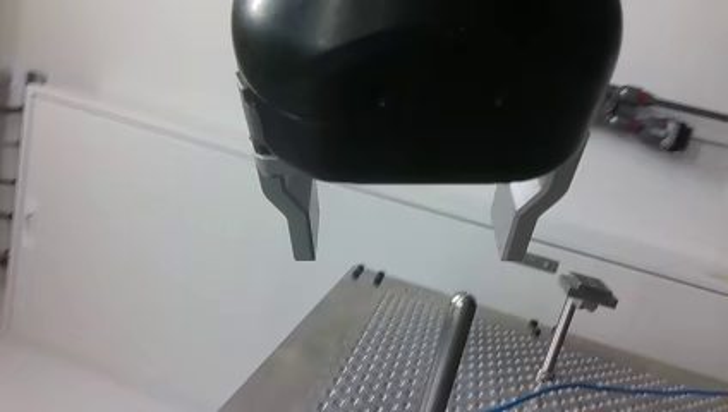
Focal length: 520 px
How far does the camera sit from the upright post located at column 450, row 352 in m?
about 0.22 m

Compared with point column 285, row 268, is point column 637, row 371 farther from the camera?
nope

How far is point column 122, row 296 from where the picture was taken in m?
about 1.38 m

